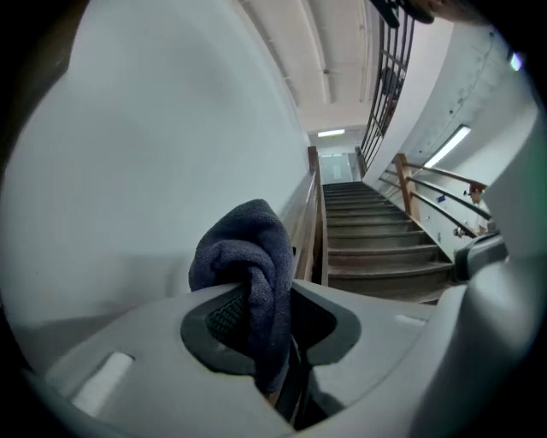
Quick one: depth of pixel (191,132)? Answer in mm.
142 mm
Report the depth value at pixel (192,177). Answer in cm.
14.9 cm
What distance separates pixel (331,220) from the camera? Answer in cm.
173.5 cm
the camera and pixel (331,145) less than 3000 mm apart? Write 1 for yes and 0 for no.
0
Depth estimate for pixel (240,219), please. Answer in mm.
99 mm
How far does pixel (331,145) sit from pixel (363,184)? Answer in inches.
132.6 in
